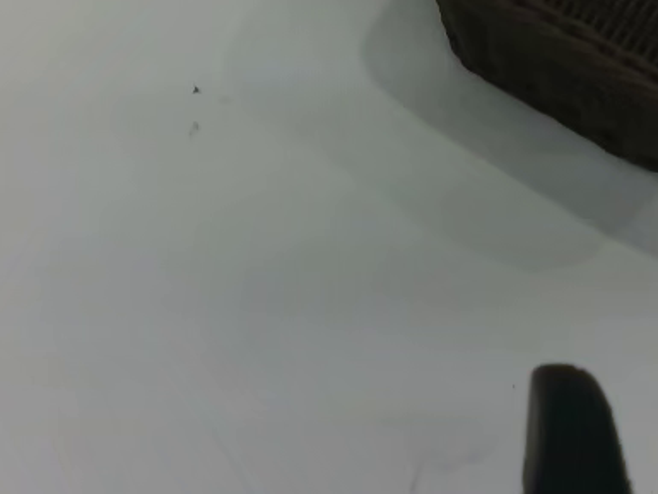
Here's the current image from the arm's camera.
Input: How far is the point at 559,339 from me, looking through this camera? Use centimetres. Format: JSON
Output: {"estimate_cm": 44.3}
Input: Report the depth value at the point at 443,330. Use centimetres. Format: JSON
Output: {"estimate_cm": 44.8}
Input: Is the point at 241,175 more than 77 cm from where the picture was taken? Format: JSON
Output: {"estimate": false}
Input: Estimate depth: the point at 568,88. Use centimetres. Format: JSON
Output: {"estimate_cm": 43.5}
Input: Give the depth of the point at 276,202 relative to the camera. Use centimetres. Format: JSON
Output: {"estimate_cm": 47.8}
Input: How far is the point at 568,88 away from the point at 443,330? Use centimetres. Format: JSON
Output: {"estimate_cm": 11.6}
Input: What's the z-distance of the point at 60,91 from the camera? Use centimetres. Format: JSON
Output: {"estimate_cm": 51.0}
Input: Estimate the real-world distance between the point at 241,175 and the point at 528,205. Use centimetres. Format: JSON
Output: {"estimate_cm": 13.3}
